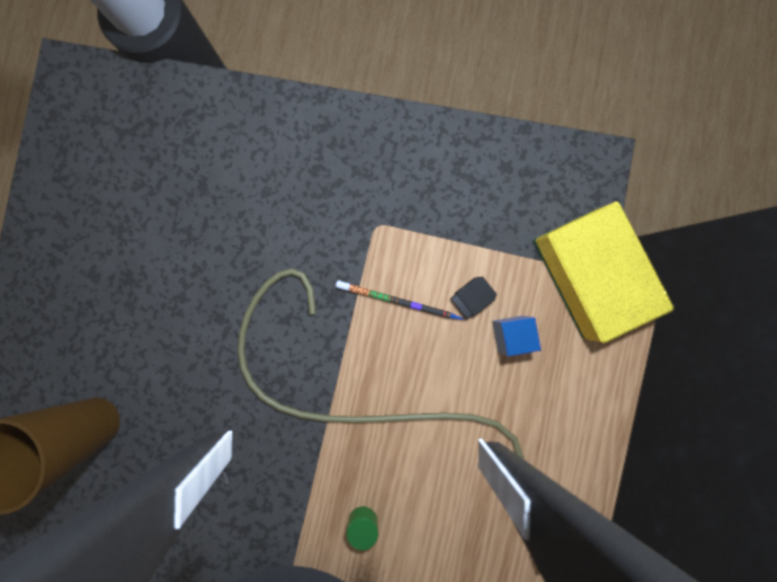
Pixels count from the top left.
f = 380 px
Check the distance from my fingertips to the sponge at pixel x=603, y=274. (in cm) No need to be exact. Write numbers in words.
Answer: thirty-three centimetres
how far r the fingers from the plug
(in cm) No need to be exact. Write numbers in words.
Answer: twenty-nine centimetres
How far past the fingertips, in the pointing direction, is the cup (cm)? No need to be exact. Write numbers in words.
Answer: twenty-two centimetres
What move do the gripper fingers need, in their own frame, to reach the cylinder (cm)? No need to be exact. Write numbers in words.
Answer: right zero centimetres, down eighteen centimetres and forward twenty-five centimetres
Determine whether the block at pixel x=516, y=336 is within 20 centimetres of the end-effector fingertips.
Answer: no
How far off is the pen from the hand's fingertips (cm)? No need to be exact. Write numbers in words.
Answer: twenty-seven centimetres
